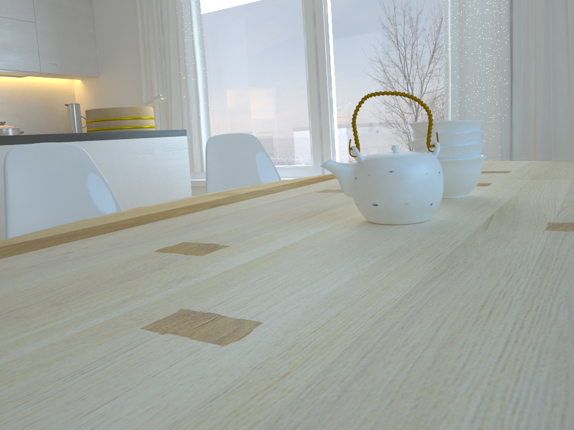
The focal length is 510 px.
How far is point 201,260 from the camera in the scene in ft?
2.12

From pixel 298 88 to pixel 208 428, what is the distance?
3702 mm

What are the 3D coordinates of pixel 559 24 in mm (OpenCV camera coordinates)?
(1496, -1045, 2731)

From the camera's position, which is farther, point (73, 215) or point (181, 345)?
point (73, 215)

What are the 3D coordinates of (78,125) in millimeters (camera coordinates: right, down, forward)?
(-1982, -857, 4803)

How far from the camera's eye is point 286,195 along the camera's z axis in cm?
129

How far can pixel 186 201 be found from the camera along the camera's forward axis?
129 cm

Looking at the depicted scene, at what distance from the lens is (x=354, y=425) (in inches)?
10.6

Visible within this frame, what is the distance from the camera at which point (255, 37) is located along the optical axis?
3939 mm

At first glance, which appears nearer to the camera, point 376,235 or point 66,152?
point 376,235

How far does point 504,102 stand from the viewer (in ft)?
9.51

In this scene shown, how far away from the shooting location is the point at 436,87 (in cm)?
329

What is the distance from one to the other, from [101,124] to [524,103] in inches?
93.6

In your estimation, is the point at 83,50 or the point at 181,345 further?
the point at 83,50

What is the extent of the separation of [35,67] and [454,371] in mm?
4736

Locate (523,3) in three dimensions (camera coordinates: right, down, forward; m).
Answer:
(1.33, -1.19, 2.80)

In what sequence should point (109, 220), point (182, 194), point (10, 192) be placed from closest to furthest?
point (109, 220)
point (10, 192)
point (182, 194)

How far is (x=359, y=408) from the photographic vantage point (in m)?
0.28

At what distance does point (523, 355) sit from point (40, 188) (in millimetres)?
1436

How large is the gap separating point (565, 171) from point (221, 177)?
123 cm

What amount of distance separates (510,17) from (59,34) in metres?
3.69

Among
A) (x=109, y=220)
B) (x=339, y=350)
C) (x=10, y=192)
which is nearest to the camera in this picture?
(x=339, y=350)

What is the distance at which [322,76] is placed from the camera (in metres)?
3.66
